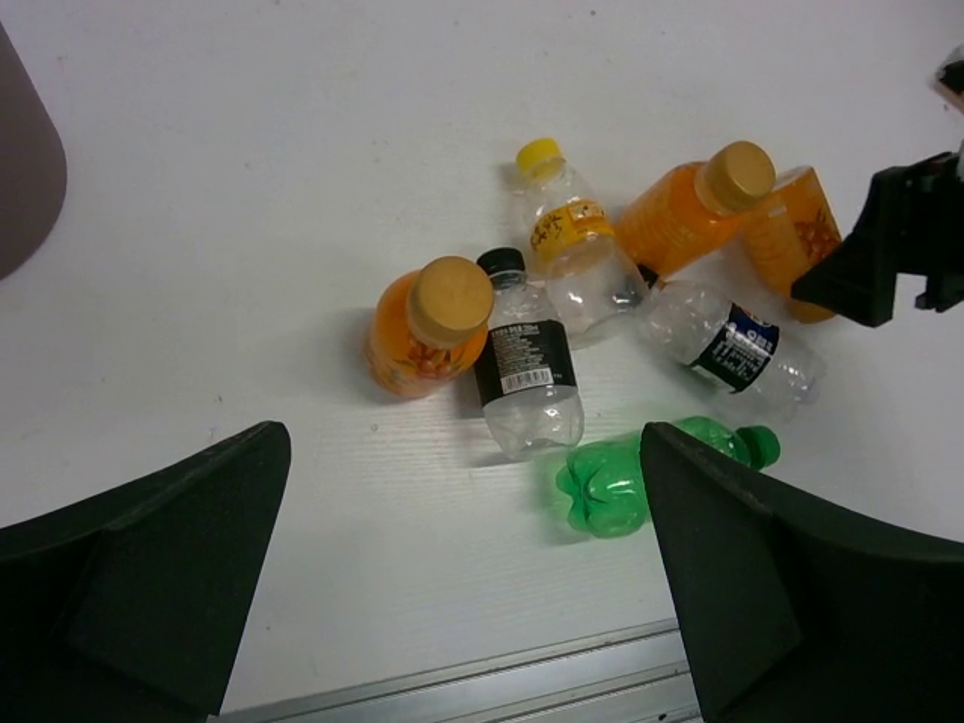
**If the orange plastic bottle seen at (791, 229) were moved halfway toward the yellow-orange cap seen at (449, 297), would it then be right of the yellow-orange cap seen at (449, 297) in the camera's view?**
yes

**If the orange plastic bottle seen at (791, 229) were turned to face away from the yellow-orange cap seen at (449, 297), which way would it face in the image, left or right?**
right

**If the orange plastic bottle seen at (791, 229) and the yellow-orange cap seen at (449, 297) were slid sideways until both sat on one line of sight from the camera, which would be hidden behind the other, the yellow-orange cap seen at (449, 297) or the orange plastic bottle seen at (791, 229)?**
the orange plastic bottle

